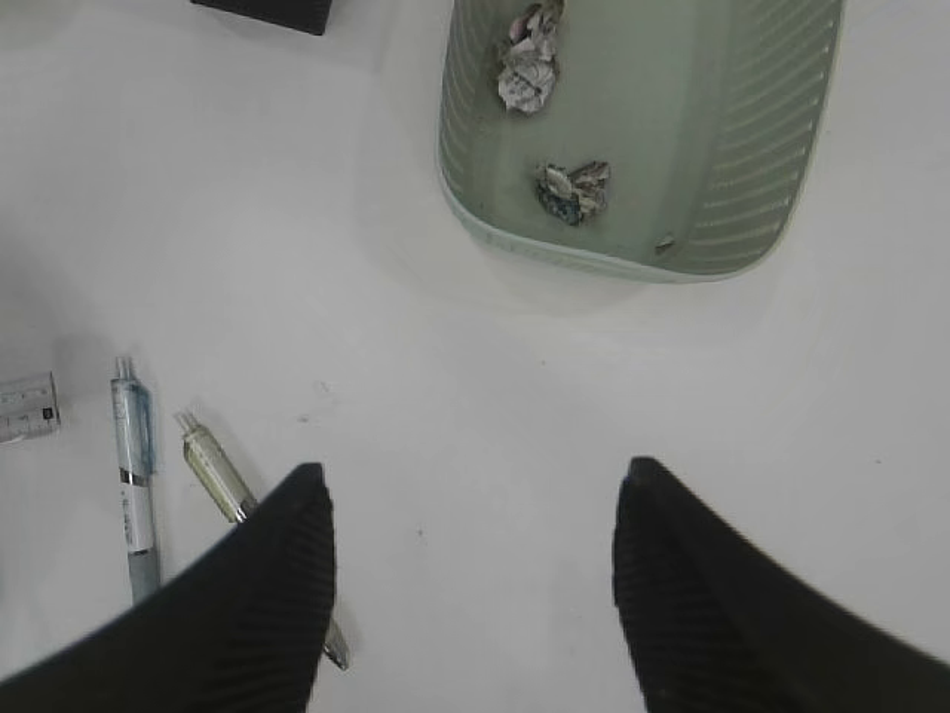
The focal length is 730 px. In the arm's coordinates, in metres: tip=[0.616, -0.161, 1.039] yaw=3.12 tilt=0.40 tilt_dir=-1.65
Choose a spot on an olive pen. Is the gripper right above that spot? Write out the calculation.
Olive pen: pixel (224, 476)
Where the gripper would land: (449, 365)
Error right in the picture ~ -0.110 m
Error up in the picture ~ -0.052 m
Picture right, in the arm's axes = (cos(yaw), sin(yaw)) = (cos(3.12), sin(3.12)) = (-1.000, 0.022)
Picture up, in the arm's axes = (-sin(yaw), cos(yaw)) = (-0.022, -1.000)
Move = error right * picture right + error up * picture up = -0.110 * (-1.000, 0.022) + (-0.052) * (-0.022, -1.000) = (0.111, 0.050) m
Goal = tip + move = (0.616, -0.161) + (0.111, 0.050) = (0.727, -0.111) m
Distance to move = sqrt(0.111**2 + 0.050**2) = 0.122 m
Lined up (within 0.02 m)? 0.122 >= 0.02, so no
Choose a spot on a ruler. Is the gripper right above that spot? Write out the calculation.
Ruler: pixel (27, 409)
Where the gripper would land: (449, 365)
Error right in the picture ~ -0.208 m
Error up in the picture ~ -0.020 m
Picture right, in the arm's axes = (cos(yaw), sin(yaw)) = (cos(3.12), sin(3.12)) = (-1.000, 0.022)
Picture up, in the arm's axes = (-sin(yaw), cos(yaw)) = (-0.022, -1.000)
Move = error right * picture right + error up * picture up = -0.208 * (-1.000, 0.022) + (-0.020) * (-0.022, -1.000) = (0.208, 0.015) m
Goal = tip + move = (0.616, -0.161) + (0.208, 0.015) = (0.824, -0.146) m
Distance to move = sqrt(0.208**2 + 0.015**2) = 0.209 m
Lined up (within 0.02 m)? 0.209 >= 0.02, so no
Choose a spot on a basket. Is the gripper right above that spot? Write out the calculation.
Basket: pixel (772, 165)
Where the gripper would land: (449, 365)
Error right in the picture ~ 0.143 m
Error up in the picture ~ 0.092 m
Picture right, in the arm's axes = (cos(yaw), sin(yaw)) = (cos(3.12), sin(3.12)) = (-1.000, 0.022)
Picture up, in the arm's axes = (-sin(yaw), cos(yaw)) = (-0.022, -1.000)
Move = error right * picture right + error up * picture up = 0.143 * (-1.000, 0.022) + 0.092 * (-0.022, -1.000) = (-0.145, -0.089) m
Goal = tip + move = (0.616, -0.161) + (-0.145, -0.089) = (0.471, -0.250) m
Distance to move = sqrt((-0.145)**2 + (-0.089)**2) = 0.170 m
Lined up (within 0.02 m)? 0.170 >= 0.02, so no
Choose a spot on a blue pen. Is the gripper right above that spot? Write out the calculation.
Blue pen: pixel (135, 476)
Where the gripper would land: (449, 365)
Error right in the picture ~ -0.152 m
Error up in the picture ~ -0.051 m
Picture right, in the arm's axes = (cos(yaw), sin(yaw)) = (cos(3.12), sin(3.12)) = (-1.000, 0.022)
Picture up, in the arm's axes = (-sin(yaw), cos(yaw)) = (-0.022, -1.000)
Move = error right * picture right + error up * picture up = -0.152 * (-1.000, 0.022) + (-0.051) * (-0.022, -1.000) = (0.153, 0.048) m
Goal = tip + move = (0.616, -0.161) + (0.153, 0.048) = (0.769, -0.113) m
Distance to move = sqrt(0.153**2 + 0.048**2) = 0.160 m
Lined up (within 0.02 m)? 0.160 >= 0.02, so no
